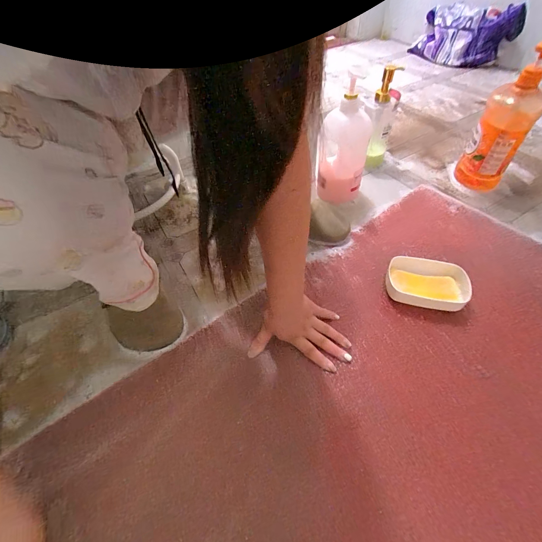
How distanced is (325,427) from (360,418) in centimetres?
4.7

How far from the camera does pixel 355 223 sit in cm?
58.9

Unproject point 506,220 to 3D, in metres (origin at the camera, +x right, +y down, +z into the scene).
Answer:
(0.492, -0.105, 0.577)

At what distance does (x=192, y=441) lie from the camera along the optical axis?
0.366 metres

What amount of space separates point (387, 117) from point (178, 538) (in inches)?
30.29

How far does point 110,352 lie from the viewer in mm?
436

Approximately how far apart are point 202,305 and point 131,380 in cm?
15.0

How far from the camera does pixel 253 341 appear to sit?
427 mm

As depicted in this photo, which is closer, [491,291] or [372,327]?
[372,327]

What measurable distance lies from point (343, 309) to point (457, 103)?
0.864m

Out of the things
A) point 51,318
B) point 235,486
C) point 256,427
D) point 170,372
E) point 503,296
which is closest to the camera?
point 235,486

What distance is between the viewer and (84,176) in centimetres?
19.3

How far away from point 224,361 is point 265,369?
0.063 meters

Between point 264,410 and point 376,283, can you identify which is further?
point 376,283

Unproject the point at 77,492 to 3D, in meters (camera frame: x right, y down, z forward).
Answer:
(-0.221, 0.254, 0.330)

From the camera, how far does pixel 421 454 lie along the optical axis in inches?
13.29

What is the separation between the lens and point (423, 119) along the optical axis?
879mm

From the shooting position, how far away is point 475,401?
36.1cm

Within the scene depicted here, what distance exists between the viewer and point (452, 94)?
930 mm

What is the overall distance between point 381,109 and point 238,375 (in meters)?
0.611

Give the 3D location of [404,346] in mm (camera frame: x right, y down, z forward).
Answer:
(202, 114, 424)

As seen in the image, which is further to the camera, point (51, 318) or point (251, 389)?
point (51, 318)

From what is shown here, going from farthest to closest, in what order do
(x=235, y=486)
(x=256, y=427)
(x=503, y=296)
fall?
1. (x=503, y=296)
2. (x=256, y=427)
3. (x=235, y=486)
